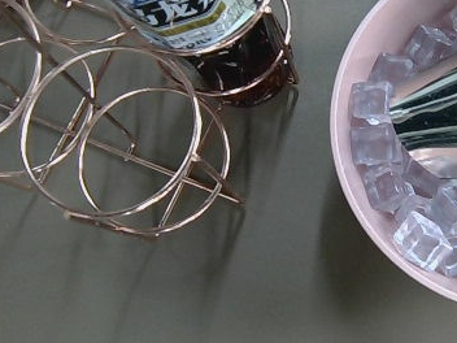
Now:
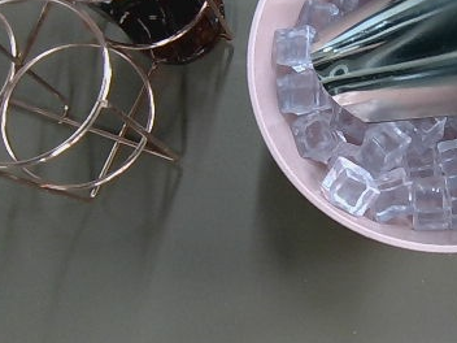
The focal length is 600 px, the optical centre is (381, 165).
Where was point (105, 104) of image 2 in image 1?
[195, 158]
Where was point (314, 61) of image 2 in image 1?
[392, 116]
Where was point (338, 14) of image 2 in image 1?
[412, 69]
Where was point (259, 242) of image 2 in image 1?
[319, 286]
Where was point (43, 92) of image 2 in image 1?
[112, 130]
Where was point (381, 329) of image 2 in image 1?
out of view
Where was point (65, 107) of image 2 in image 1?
[132, 144]
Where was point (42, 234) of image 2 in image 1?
[105, 271]
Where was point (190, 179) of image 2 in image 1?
[252, 221]
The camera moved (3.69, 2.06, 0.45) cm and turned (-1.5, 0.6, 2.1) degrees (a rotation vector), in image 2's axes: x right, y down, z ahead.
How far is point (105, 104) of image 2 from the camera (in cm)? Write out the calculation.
Same point in image 1: (195, 158)
Lens distortion: small
With the camera's turn undone = (195, 158) rotated by (1.5, -0.6, -2.1) degrees = (188, 149)
Parallax in x = 188 - 105 = 83 px
Pixels from centre = 188 - 381 = -193 px
Depth = (focal length * move right - pixels from centre * move ahead) / parallax = (600 * 3.69 - (-193) * 0.45) / 83 = (2214 - (-86.85)) / 83 = 2300.85 / 83 = 27.7 cm
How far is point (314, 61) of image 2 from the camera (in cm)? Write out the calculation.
Same point in image 1: (392, 116)
Lens distortion: small
With the camera's turn undone = (392, 116) rotated by (1.5, -0.6, -2.1) degrees = (384, 100)
Parallax in x = 384 - 314 = 70 px
Pixels from centre = 384 - 381 = 3 px
Depth = (focal length * move right - pixels from centre * move ahead) / parallax = (600 * 3.69 - 3 * 0.45) / 70 = (2214 - 1.35) / 70 = 2212.65 / 70 = 31.6 cm
